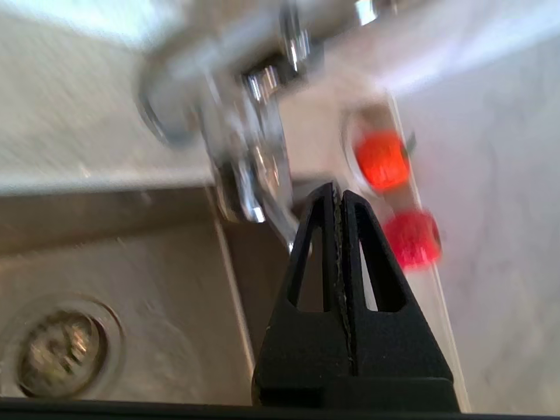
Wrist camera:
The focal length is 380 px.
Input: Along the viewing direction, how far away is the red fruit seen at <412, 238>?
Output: 18.2 in
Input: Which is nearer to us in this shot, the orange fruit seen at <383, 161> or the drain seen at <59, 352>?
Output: the drain
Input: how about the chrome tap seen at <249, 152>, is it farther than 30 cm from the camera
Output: no
